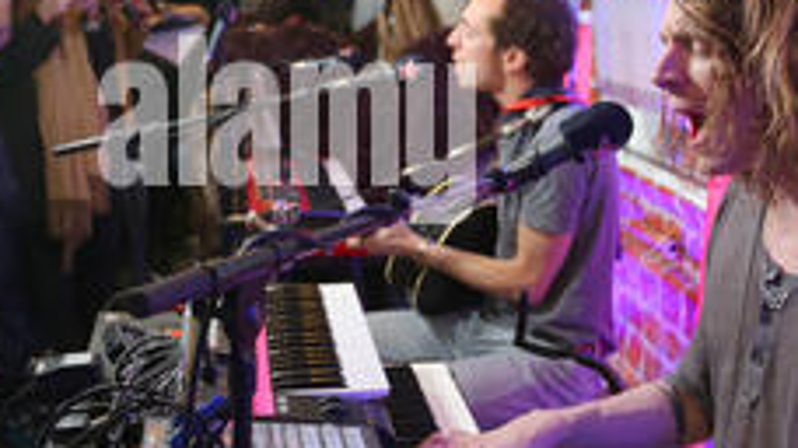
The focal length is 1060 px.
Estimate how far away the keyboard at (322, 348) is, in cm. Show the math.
Opposite edges: (257, 365), (384, 365)
Real size across the line of sight ≈ 22.9 cm
Apparent size = 384 - 257 = 127 px
Distance = focal length × real size / apparent size = 1060 × 22.9 / 127 = 191.1 cm
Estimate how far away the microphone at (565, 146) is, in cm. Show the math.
Opposite edges: (479, 182), (633, 121)
Real size across the line of sight ≈ 20.0 cm
Apparent size = √((633 - 479)² + (182 - 121)²) = 166 px
Distance = focal length × real size / apparent size = 1060 × 20.0 / 166 = 127.7 cm
